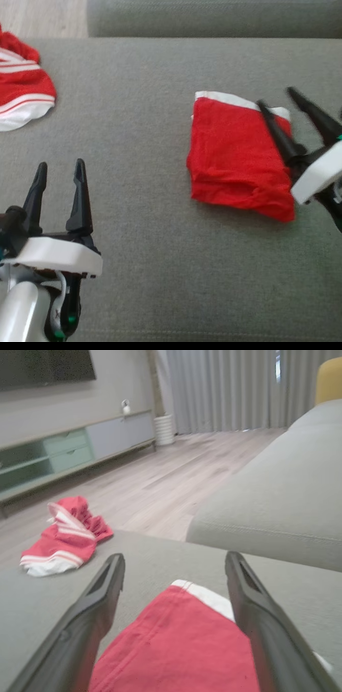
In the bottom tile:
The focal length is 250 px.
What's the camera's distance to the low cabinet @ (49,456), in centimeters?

218.7 cm

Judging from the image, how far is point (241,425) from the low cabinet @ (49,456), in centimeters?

265.7 cm

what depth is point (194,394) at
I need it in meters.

3.892 m

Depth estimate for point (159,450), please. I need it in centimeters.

331.9 cm

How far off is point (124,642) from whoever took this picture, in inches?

8.0 in

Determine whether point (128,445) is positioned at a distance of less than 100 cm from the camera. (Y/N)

N

